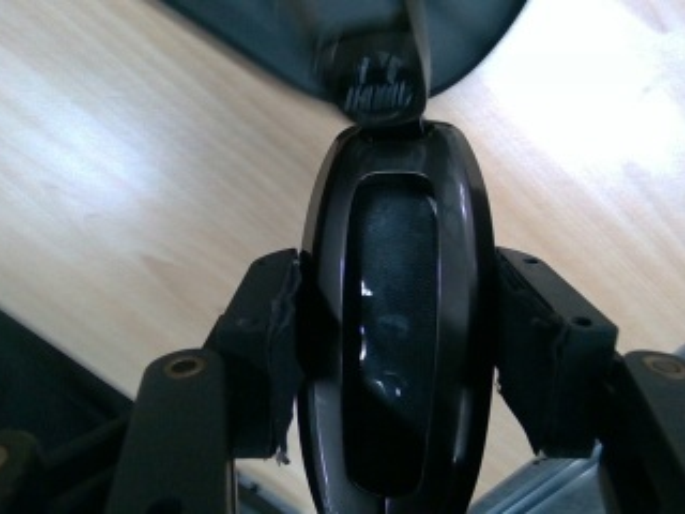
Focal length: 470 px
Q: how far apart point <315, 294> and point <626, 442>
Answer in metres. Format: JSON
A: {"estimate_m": 0.055}
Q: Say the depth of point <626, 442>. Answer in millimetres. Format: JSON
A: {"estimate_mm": 62}
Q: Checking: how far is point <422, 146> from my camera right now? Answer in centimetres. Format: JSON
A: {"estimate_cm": 9.0}
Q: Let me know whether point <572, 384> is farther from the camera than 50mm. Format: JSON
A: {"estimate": true}
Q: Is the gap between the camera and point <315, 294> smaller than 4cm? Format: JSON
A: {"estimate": false}
